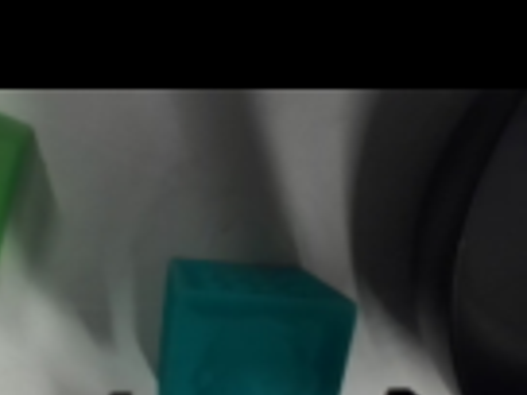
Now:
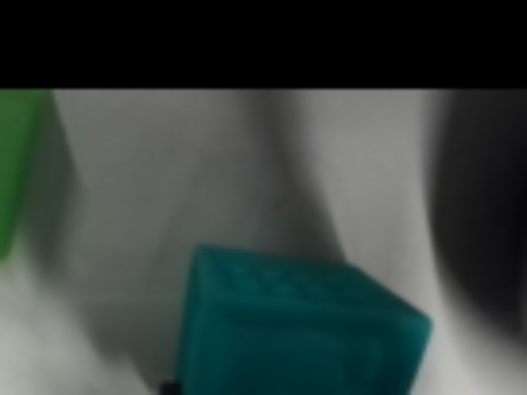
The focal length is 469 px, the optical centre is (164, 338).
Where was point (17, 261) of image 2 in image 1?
[4, 269]
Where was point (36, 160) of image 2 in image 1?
[21, 182]
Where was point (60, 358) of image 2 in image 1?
[40, 356]
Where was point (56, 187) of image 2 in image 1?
[37, 206]
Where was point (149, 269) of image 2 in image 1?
[119, 277]
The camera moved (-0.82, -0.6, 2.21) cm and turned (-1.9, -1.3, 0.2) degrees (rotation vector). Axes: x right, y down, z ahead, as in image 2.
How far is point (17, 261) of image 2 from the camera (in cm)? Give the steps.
Same point in image 1: (4, 269)
Lens distortion: small
With the camera's turn undone = (4, 269) rotated by (1.9, 1.3, -0.2) degrees = (15, 254)
Parallax in y = 254 − 261 = -7 px, too small to triangulate
Depth ≈ 16.0 cm
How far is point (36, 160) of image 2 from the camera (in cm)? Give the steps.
Same point in image 1: (21, 182)
Lens distortion: small
With the camera's turn undone = (21, 182) rotated by (1.9, 1.3, -0.2) degrees = (30, 166)
Parallax in x = 30 − 36 = -6 px, too small to triangulate
Depth ≈ 14.9 cm
